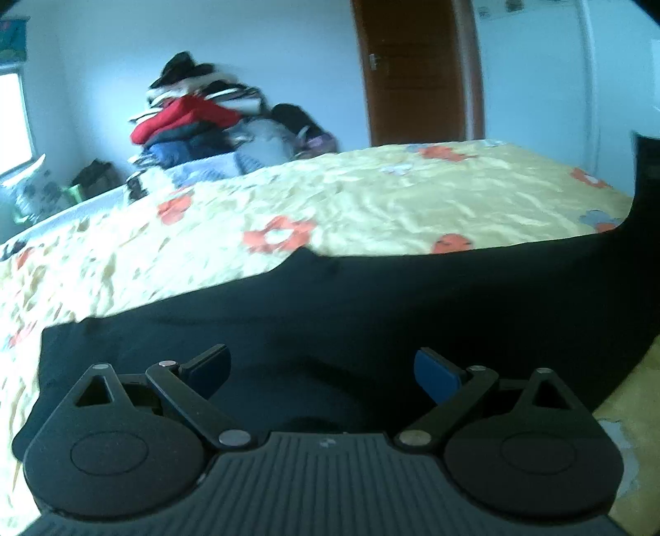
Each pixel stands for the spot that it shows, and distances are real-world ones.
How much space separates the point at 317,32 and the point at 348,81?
50.3cm

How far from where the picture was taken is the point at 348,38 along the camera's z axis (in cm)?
192.1

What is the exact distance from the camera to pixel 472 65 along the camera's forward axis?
1.156 meters

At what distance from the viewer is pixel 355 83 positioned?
212.9 cm

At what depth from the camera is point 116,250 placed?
0.435 meters

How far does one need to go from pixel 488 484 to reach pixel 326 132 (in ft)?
7.990

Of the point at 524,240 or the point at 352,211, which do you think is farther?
the point at 352,211

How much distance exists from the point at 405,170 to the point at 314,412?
18.86 inches

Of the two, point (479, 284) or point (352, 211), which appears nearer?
point (479, 284)

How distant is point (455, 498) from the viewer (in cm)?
4.1

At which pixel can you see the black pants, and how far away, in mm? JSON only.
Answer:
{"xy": [371, 305], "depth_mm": 210}

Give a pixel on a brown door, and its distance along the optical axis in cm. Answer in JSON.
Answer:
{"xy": [417, 74], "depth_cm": 207.8}

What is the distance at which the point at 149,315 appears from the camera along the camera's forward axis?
239mm

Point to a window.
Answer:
[12,120]

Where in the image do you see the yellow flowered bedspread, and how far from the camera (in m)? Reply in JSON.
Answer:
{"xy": [371, 197], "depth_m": 0.435}

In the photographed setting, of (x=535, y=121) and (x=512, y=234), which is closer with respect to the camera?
(x=512, y=234)

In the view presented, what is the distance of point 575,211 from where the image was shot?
322 millimetres

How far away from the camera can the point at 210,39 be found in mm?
1779

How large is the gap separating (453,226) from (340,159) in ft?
1.257

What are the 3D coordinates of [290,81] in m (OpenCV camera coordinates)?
(-0.280, -1.536, 2.075)

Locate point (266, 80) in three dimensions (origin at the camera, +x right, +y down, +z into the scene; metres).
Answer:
(-0.471, -1.546, 2.043)
